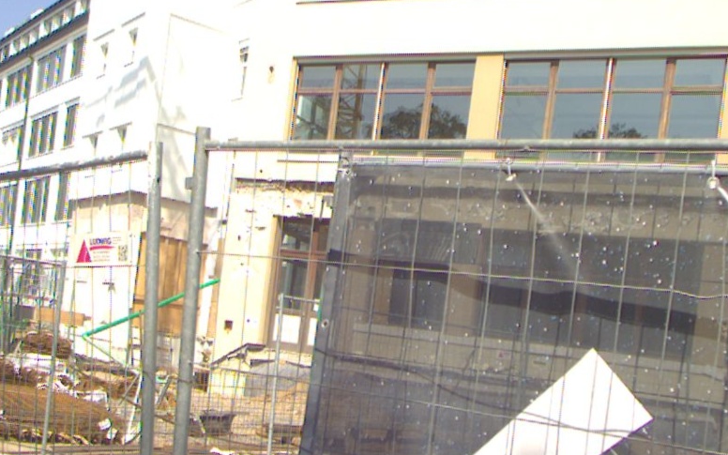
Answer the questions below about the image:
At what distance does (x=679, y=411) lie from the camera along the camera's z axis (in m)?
2.10

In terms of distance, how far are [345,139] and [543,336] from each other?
682 millimetres

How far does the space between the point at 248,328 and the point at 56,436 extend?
14657 mm

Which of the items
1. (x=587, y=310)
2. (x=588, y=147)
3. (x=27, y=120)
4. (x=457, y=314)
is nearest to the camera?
(x=588, y=147)

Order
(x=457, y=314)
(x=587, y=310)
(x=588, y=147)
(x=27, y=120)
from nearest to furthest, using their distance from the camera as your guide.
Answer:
1. (x=588, y=147)
2. (x=587, y=310)
3. (x=457, y=314)
4. (x=27, y=120)

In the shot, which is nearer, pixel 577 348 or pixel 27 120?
pixel 577 348

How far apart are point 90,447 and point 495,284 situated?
29.1ft

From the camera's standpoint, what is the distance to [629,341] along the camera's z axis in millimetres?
2203

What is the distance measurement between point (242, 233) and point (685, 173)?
24.0 metres

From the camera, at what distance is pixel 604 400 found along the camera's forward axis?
2.20 meters

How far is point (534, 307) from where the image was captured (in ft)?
7.60

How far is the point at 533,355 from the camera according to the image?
227cm

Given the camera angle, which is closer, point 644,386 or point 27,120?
point 644,386

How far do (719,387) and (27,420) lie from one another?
389 inches

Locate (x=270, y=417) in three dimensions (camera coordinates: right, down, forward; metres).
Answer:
(-0.93, 1.84, 9.09)

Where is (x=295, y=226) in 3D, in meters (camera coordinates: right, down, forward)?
(-2.10, 0.02, 28.65)

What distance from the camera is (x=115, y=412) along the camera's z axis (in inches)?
479

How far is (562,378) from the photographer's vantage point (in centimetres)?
225

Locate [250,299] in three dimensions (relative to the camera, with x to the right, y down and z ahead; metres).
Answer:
(-3.12, 1.94, 25.43)

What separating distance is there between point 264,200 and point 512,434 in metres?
23.8

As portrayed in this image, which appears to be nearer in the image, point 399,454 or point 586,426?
point 586,426

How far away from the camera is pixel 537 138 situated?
2.13 meters

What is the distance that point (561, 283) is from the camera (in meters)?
2.29
